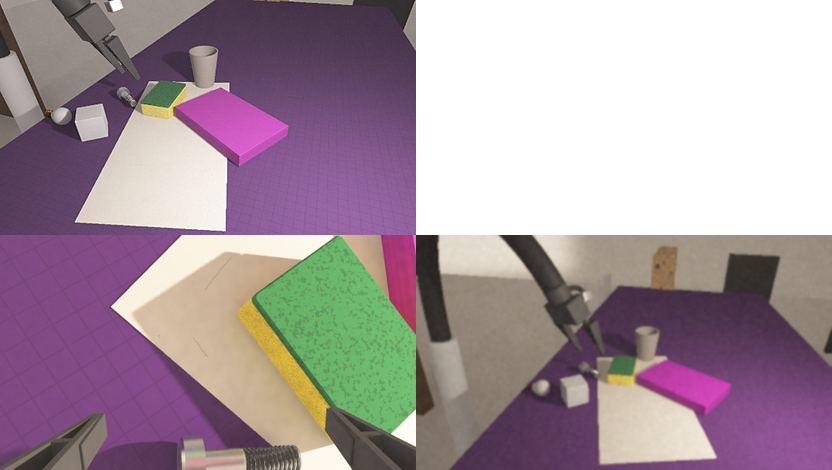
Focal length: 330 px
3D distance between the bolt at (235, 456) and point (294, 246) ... 147 mm.
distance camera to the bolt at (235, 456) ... 178 mm.
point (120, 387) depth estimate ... 195 mm.
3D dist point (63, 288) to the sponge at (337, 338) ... 161 mm.
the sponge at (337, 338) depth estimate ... 184 mm.
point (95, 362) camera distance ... 194 mm.
